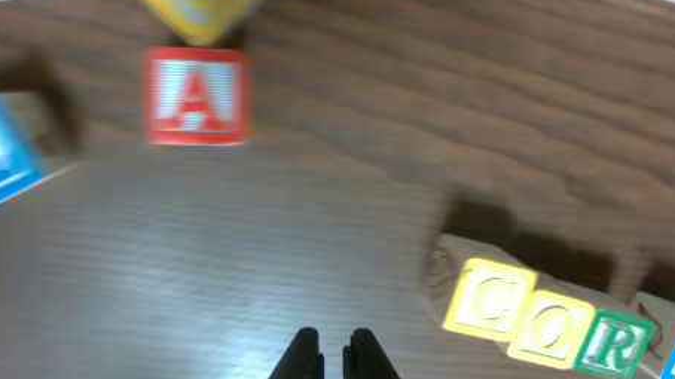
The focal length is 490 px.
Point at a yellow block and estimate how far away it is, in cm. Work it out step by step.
Position in the image: (494, 287)
Edge pixels: (476, 336), (503, 263)
Apparent size = √((503 − 476)² + (336 − 263)²) = 78 px
Physical size ≈ 3.1 cm
Distance = focal length × physical size ÷ apparent size = 490 × 3.1 ÷ 78 = 19.5 cm
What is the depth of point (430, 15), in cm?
18.9
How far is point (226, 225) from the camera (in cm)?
19.3
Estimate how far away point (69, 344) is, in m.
0.193
